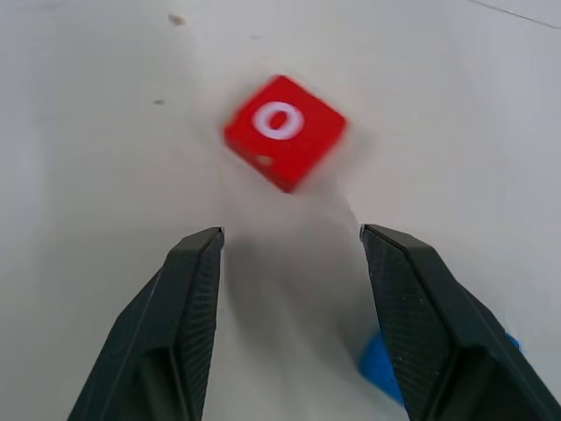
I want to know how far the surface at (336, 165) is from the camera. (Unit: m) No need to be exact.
Around 0.13 metres.
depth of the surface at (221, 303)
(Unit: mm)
Around 112 millimetres.
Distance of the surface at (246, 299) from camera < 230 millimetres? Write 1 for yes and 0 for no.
1
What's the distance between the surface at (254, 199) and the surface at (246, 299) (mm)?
Around 35 millimetres.
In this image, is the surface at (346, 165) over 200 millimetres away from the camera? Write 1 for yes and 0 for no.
0
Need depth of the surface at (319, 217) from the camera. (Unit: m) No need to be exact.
Around 0.12 metres.
